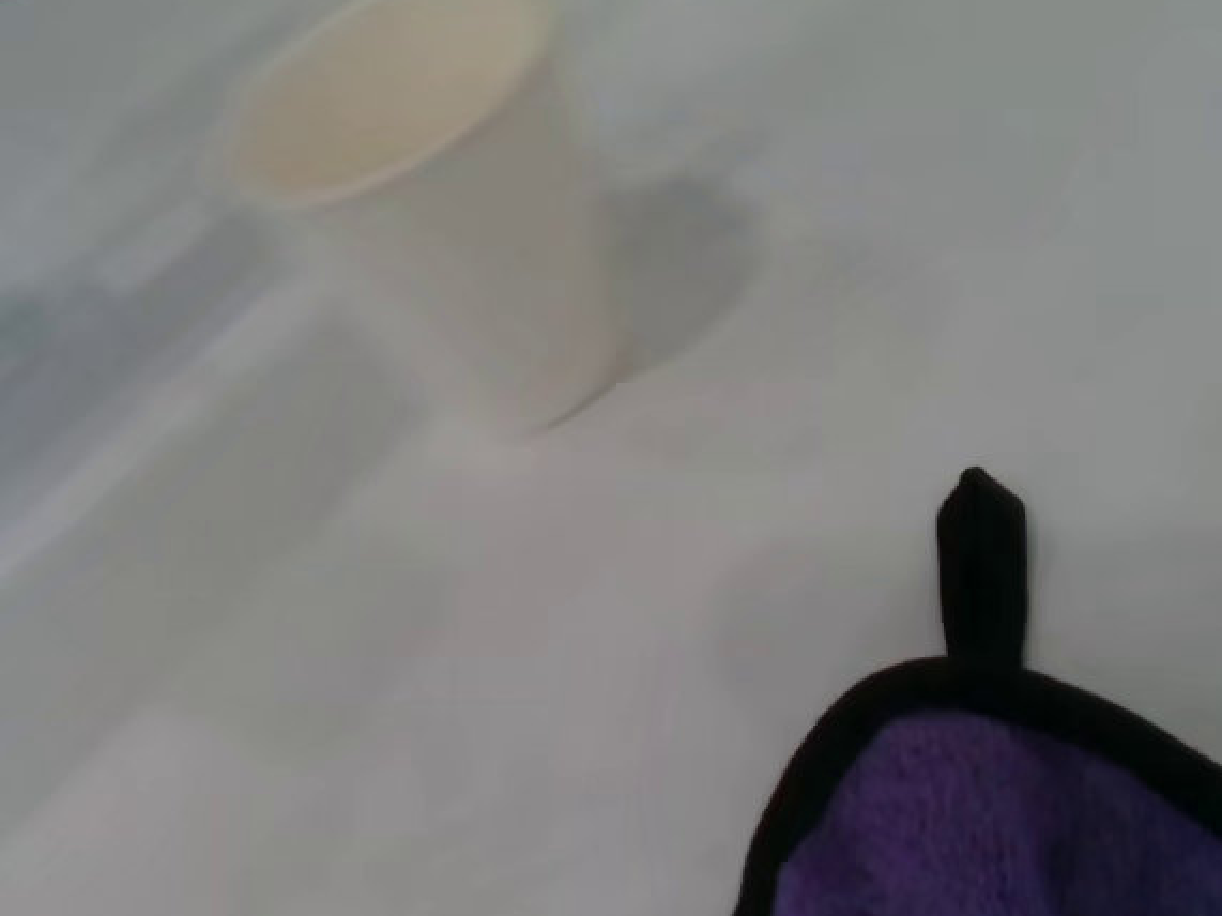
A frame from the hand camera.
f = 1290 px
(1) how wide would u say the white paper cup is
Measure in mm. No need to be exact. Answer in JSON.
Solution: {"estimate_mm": 57}
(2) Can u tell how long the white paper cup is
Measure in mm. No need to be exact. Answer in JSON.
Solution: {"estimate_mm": 95}
